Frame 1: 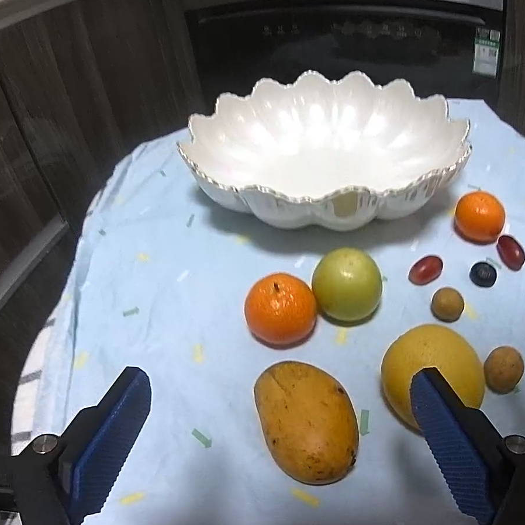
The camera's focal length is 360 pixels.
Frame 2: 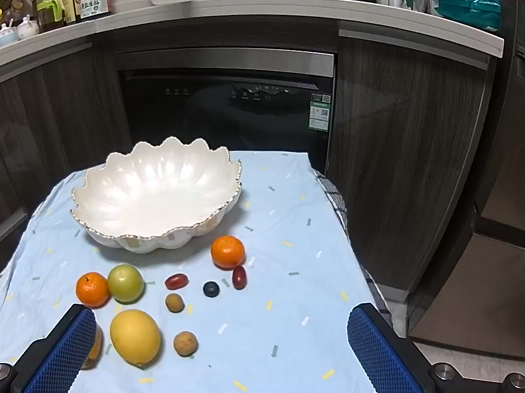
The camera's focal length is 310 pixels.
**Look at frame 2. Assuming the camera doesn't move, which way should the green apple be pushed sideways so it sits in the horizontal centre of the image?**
Right

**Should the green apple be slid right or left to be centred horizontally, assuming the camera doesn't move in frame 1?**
Left

